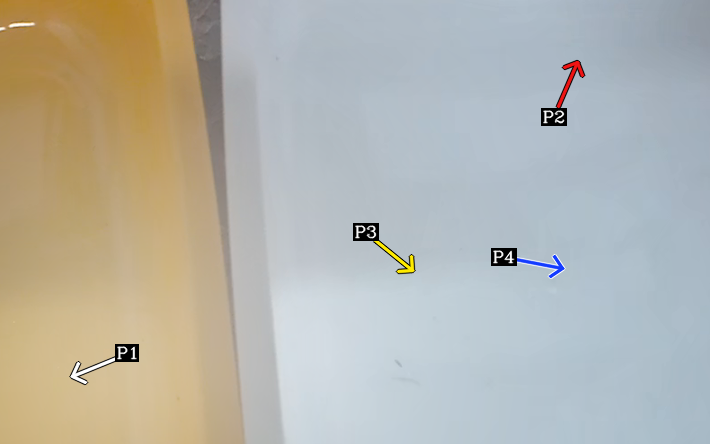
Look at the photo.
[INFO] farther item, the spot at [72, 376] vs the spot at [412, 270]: The spot at [412, 270].
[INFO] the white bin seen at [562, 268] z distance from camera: 8.8 in.
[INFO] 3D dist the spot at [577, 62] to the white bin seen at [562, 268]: 2.7 in.
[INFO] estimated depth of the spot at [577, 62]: 9.4 in.
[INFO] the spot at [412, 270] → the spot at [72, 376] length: 4.4 in.
